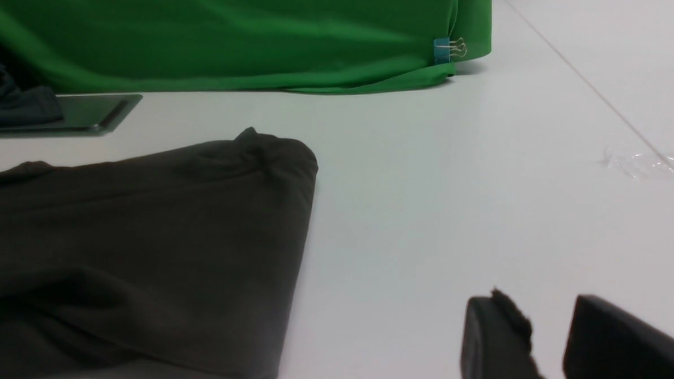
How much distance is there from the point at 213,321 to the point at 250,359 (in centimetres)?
3.0

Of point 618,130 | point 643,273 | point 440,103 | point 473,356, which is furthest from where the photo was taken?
point 440,103

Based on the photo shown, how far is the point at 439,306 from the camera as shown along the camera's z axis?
1.042 feet

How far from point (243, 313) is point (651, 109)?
44.4 cm

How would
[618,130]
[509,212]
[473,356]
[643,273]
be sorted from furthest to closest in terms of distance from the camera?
[618,130] > [509,212] > [643,273] > [473,356]

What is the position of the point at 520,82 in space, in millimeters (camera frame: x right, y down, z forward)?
(205, -120, 578)

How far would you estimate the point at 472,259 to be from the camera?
350 mm

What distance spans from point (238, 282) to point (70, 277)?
3.65 inches

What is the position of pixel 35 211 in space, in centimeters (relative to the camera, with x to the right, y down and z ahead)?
(-22.1, 1.6, 38.2)

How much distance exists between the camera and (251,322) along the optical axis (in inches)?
11.21

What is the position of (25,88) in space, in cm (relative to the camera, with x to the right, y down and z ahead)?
(-40.9, -13.2, 68.7)

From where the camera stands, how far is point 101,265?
323 millimetres

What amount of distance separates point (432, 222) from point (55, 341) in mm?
259

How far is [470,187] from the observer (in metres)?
0.42

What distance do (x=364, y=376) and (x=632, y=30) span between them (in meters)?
0.64

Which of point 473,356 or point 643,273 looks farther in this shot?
point 643,273

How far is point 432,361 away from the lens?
0.931ft

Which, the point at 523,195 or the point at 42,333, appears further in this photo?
the point at 523,195

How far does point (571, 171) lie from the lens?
1.389ft

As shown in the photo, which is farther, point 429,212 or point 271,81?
point 271,81

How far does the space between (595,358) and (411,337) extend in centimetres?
20.8

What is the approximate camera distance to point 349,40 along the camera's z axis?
2.071ft

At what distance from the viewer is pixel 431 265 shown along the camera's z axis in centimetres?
34.8
